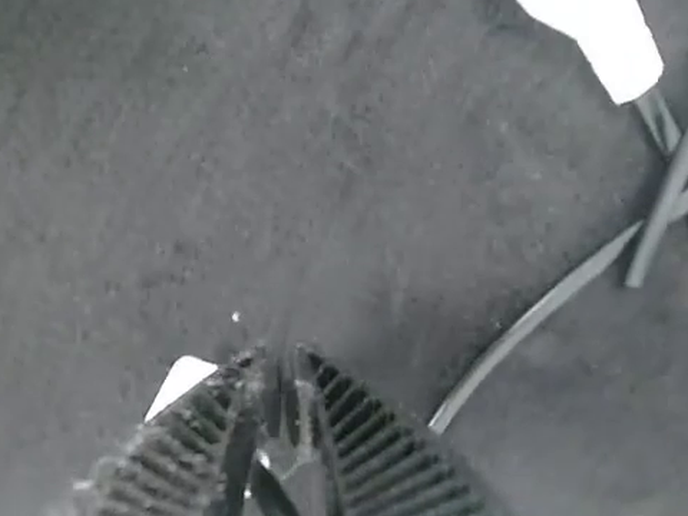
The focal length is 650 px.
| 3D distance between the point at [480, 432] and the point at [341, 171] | 0.08 m. |
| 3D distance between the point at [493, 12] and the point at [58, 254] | 0.10 m. |
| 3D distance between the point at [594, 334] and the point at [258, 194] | 0.08 m. |
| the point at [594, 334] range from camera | 0.15 m. |
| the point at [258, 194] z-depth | 0.14 m. |
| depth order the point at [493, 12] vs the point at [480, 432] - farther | The point at [480, 432]. |
